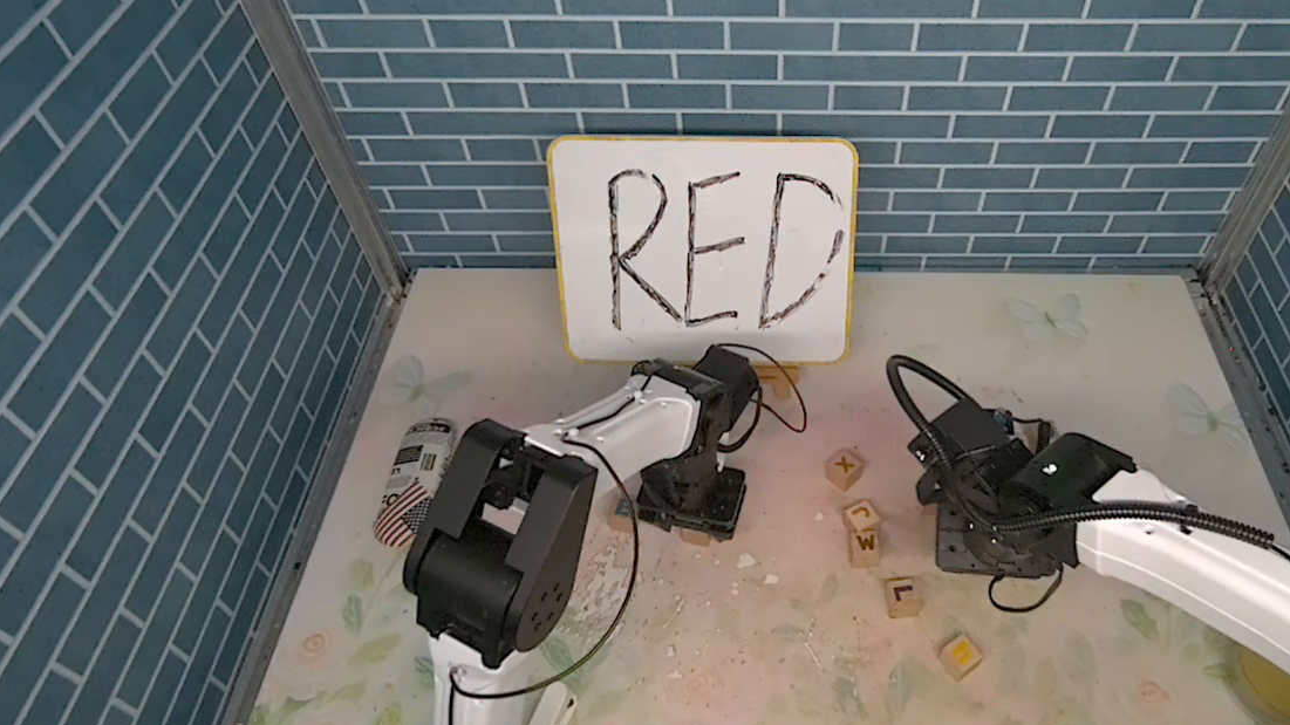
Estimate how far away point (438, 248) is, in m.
1.23
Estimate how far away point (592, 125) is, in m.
1.08
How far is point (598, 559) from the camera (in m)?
0.95
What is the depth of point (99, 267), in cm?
72.2
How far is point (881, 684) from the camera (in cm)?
87.0
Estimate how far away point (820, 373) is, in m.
1.09
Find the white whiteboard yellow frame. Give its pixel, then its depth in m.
(671, 251), 1.011 m
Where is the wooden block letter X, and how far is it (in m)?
(843, 469), 0.998 m
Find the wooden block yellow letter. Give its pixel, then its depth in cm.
(961, 654), 86.0 cm
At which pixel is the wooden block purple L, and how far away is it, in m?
(903, 596), 0.902 m
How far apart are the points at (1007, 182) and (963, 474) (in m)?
0.60
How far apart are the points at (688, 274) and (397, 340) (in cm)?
44.0
